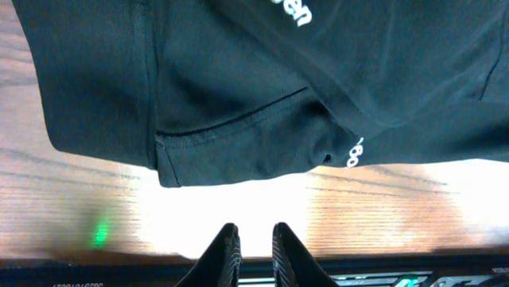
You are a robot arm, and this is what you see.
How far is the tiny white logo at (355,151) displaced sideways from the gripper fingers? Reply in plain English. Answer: Lining my fingers up with the tiny white logo at (355,151) takes a sideways move of 6.9 cm to the right.
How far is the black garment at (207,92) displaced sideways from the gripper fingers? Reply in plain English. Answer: Lining my fingers up with the black garment at (207,92) takes a sideways move of 2.6 cm to the left.
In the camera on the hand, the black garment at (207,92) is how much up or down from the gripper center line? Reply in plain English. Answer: In the end effector frame, the vertical misalignment between the approach axis and the black garment at (207,92) is 3.5 cm up.
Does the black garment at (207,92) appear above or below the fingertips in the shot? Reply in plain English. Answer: In the shot, the black garment at (207,92) is above the fingertips.
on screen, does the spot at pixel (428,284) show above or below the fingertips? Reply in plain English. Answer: In the frame, the spot at pixel (428,284) is below the fingertips.
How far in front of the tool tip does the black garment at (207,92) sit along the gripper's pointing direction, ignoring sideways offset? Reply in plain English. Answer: The axial distance from the jaws to the black garment at (207,92) is 7.1 cm.
